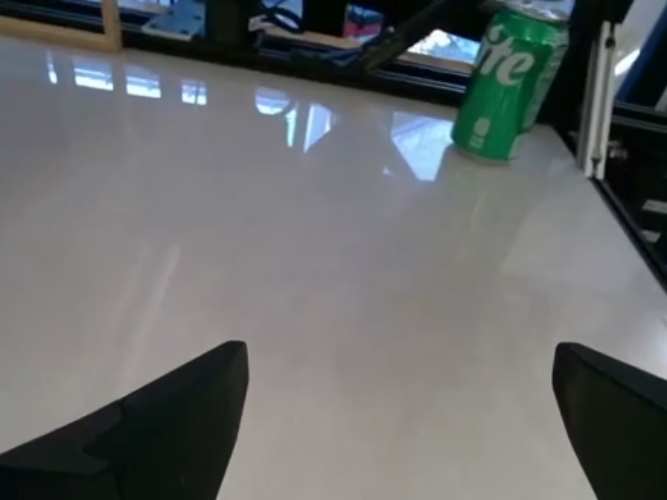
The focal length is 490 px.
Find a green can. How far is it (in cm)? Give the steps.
Pixel: (526, 37)
Endpoints: (476, 64), (544, 95)
Apparent size = sqrt((544 - 476)**2 + (95 - 64)**2) = 75 px
Actual size ~ 6.4 cm
Depth = focal length * actual size / apparent size = 490 * 6.4 / 75 = 41.8 cm
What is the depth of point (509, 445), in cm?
23.6
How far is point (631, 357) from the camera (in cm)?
29.7
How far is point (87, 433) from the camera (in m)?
0.066
